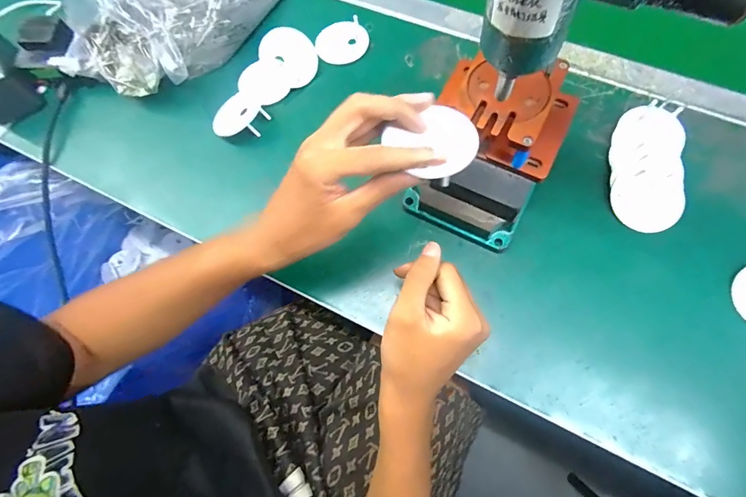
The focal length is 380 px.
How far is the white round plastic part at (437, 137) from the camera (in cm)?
26.4
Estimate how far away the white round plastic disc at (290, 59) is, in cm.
44.2
